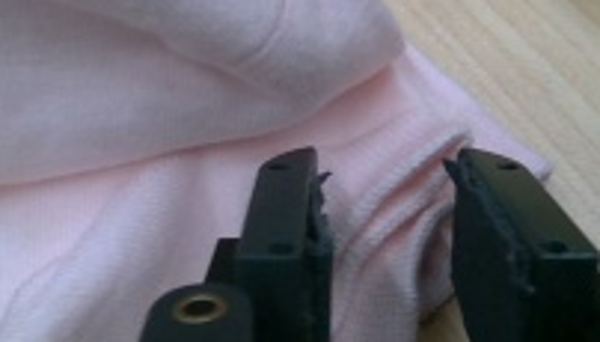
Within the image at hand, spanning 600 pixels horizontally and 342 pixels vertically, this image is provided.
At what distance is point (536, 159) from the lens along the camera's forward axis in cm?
11.9

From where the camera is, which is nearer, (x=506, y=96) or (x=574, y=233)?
(x=574, y=233)

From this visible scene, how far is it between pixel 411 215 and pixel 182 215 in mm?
36

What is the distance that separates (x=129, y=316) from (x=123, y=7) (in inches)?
1.73

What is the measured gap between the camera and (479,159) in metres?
0.085

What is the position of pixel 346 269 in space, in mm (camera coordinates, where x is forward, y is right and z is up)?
(98, 7, -15)

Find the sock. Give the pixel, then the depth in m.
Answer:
(120,40), 0.091 m

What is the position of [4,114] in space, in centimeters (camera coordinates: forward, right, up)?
(9.4, -4.2, 0.8)

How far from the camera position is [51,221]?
10.3 centimetres

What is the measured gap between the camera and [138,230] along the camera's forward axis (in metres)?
0.098

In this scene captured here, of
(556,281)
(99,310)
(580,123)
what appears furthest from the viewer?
(580,123)

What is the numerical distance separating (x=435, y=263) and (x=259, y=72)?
0.040 metres

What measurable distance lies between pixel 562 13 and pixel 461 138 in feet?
0.170

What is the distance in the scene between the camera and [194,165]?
0.107 meters

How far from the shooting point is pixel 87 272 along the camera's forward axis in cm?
9.4

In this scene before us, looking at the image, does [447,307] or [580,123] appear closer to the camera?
[447,307]

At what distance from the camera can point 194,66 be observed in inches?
3.73

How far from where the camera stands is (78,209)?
0.340ft
